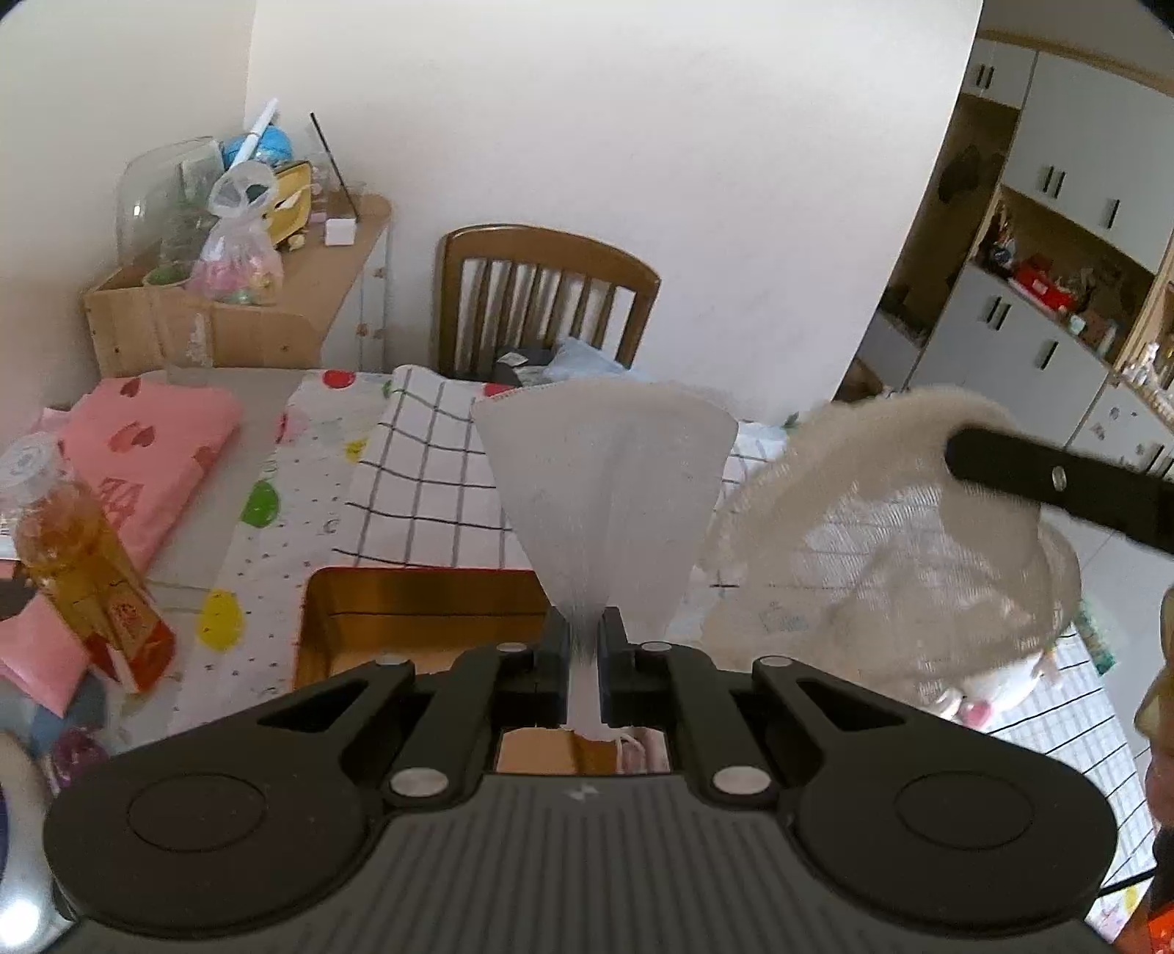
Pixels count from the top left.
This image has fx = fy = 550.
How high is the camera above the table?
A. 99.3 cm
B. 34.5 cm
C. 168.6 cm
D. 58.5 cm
B. 34.5 cm

